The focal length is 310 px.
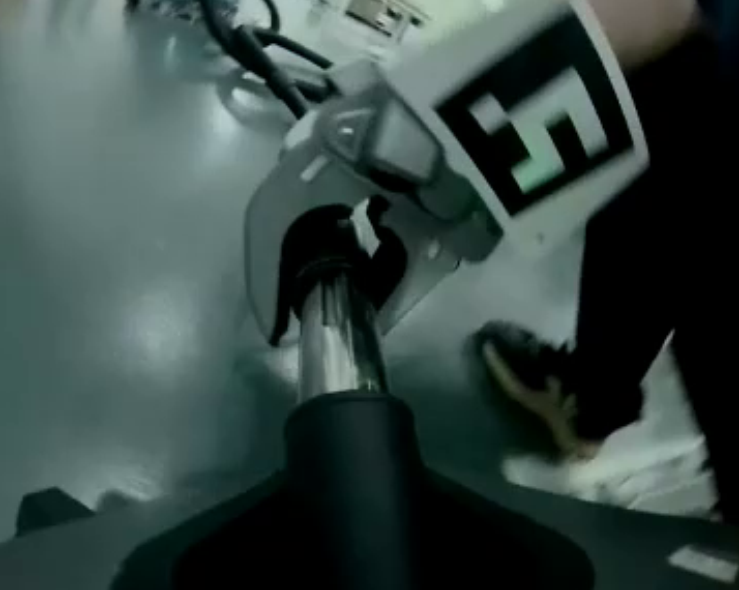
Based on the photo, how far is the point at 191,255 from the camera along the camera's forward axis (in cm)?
30.5

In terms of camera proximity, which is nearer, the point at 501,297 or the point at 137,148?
the point at 137,148

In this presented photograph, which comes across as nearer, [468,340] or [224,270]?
[224,270]

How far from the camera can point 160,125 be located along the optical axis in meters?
0.40

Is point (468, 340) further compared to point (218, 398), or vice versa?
point (468, 340)

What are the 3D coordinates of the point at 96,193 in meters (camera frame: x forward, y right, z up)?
(0.278, -0.307, 0.123)

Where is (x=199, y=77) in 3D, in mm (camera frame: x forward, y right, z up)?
(533, -344, 461)

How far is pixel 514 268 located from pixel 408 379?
495 mm

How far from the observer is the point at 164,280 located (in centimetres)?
27.3

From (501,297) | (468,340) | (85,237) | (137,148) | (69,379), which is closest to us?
(69,379)

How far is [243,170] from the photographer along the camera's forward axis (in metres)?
0.43

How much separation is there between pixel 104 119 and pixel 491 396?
724mm

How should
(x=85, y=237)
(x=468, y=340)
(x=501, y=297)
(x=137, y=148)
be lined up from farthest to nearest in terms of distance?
(x=501, y=297)
(x=468, y=340)
(x=137, y=148)
(x=85, y=237)

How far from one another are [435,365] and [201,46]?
3.035 ft

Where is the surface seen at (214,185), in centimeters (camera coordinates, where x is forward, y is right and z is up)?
(38.3, -20.6, 15.1)

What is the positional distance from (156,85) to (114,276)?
0.45 meters

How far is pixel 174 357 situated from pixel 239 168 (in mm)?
307

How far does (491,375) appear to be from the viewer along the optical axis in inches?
18.71

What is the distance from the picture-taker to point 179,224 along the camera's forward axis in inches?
12.49

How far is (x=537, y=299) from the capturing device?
2.333ft

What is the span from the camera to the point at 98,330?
0.715ft

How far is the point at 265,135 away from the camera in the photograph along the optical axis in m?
0.52

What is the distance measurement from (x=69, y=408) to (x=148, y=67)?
0.66 m
